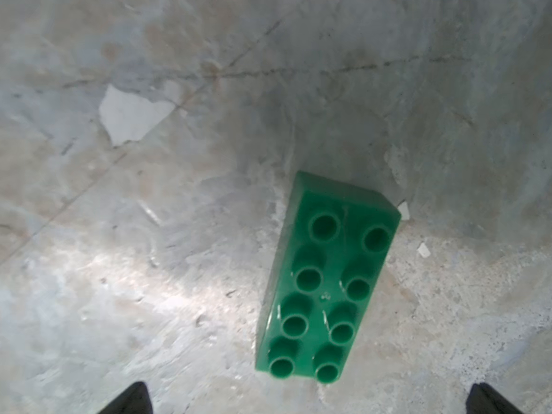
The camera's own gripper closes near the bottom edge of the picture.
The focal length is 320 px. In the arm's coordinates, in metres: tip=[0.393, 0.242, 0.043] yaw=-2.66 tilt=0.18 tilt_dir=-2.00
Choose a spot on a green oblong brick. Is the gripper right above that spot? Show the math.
Green oblong brick: at (327, 281)
Where the gripper would land: (300, 364)
Offset right in the image ≈ 0.009 m
Offset up in the image ≈ 0.029 m
Image right, in the arm's axes = (cos(yaw), sin(yaw)) = (cos(-2.66), sin(-2.66)) = (-0.886, -0.463)
Image up, in the arm's axes = (-sin(yaw), cos(yaw)) = (0.463, -0.886)
Move = offset right × image right + offset up × image up = 0.009 × (-0.886, -0.463) + 0.029 × (0.463, -0.886) = (0.005, -0.030) m
New position = tip + move = (0.393, 0.242) + (0.005, -0.030) = (0.398, 0.212) m
Length of the move = √(0.005² + (-0.030)²) = 0.030 m
Lined up (within 0.02 m)? 0.030 ≥ 0.02, so no
